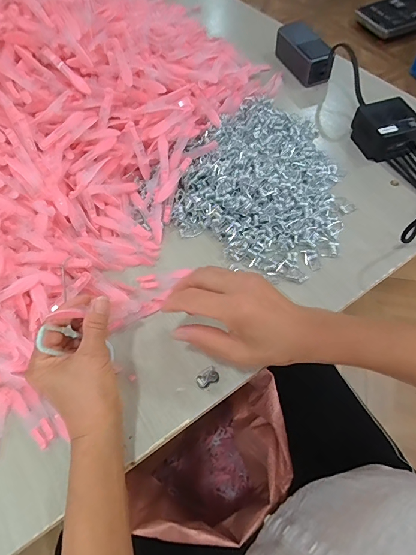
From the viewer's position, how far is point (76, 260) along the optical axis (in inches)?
16.61

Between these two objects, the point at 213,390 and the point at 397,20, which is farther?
the point at 397,20

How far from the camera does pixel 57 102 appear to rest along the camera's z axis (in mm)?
461

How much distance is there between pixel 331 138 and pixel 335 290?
0.923 feet

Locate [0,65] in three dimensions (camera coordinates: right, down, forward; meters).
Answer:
(-0.258, -0.263, 0.428)

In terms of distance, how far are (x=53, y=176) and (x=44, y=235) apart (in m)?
0.078

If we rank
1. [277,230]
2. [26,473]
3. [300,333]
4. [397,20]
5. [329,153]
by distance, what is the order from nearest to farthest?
[300,333] → [26,473] → [277,230] → [329,153] → [397,20]

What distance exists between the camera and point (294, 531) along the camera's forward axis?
363 millimetres

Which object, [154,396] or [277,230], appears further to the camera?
[277,230]

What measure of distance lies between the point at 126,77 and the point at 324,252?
0.350 m

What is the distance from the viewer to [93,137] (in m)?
0.477

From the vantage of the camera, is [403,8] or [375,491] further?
[403,8]

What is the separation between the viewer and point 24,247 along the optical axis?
0.423 metres

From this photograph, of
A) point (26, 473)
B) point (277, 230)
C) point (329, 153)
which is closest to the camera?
point (26, 473)

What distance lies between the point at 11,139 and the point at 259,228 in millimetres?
334

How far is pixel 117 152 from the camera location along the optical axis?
1.568 feet

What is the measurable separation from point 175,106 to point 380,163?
1.030 feet

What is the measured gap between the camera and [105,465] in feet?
0.955

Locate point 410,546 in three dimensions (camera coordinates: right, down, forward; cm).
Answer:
(13.6, 18.1, 23.2)

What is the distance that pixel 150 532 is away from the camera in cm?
50.6

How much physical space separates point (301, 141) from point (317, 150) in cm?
3.0

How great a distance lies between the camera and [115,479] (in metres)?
0.295

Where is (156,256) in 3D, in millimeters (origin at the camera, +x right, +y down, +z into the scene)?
(-68, -27, 456)
